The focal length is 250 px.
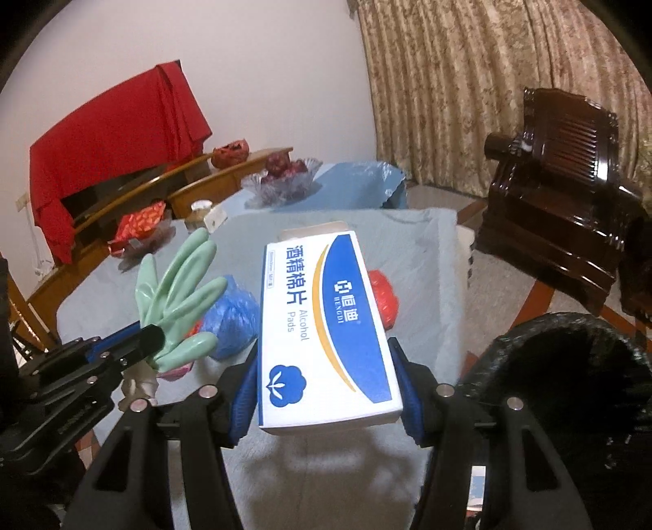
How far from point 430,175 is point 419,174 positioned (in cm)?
11.4

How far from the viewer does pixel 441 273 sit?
11.55 inches

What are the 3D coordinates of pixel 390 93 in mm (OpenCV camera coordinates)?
(608, -1725, 1823)

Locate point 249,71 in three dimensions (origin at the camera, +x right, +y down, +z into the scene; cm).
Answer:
(-55.8, -151.0, 129.5)

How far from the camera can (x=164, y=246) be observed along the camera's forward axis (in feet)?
2.171

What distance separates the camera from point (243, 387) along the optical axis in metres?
0.081

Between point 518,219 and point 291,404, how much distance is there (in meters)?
1.241

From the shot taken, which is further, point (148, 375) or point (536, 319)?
point (536, 319)

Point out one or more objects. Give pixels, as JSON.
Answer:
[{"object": "black trash bag", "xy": [571, 367]}]

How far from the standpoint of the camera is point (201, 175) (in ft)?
4.469

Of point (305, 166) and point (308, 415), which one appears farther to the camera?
point (305, 166)

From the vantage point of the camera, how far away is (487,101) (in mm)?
1213

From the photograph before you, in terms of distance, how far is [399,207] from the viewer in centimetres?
101.5

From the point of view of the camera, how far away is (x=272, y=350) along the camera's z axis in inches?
3.88

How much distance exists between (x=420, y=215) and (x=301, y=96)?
1.849m

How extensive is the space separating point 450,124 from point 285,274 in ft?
7.157

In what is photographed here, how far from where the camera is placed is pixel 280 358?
96mm

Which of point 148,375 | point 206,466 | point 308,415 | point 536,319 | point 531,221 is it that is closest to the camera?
point 206,466
